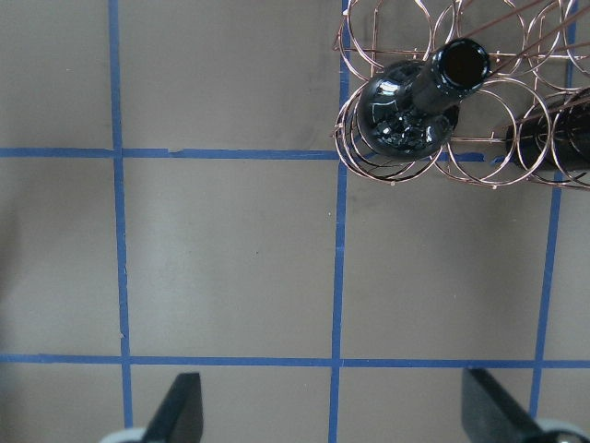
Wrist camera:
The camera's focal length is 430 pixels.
<question>Estimate how far the bottle at (x=408, y=103) sits to the left or right of the gripper tips. Measure in millimetres.</question>
<answer>58 to the right</answer>
<question>For the gripper to line up with the bottle at (x=408, y=103), what vertical move in the tool frame is needed? Measure in millimetres.</question>
<answer>122 up</answer>
<question>How far must the end effector move forward until its tips are level with the bottle at (x=408, y=103)? Measure in millimetres. Just the number.</question>
<answer>121</answer>
